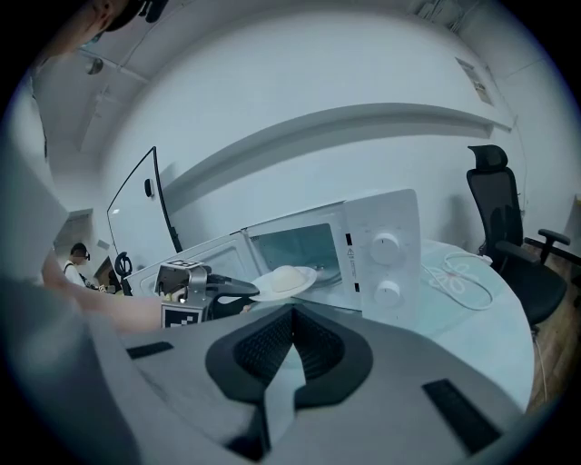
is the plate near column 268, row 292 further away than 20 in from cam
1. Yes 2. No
2.
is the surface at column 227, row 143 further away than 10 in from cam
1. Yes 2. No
1.
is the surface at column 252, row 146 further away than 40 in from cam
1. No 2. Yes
1.
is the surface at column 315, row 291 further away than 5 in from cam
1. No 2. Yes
2.
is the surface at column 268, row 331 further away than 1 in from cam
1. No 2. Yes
2.
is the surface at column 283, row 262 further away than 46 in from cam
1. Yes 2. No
2.
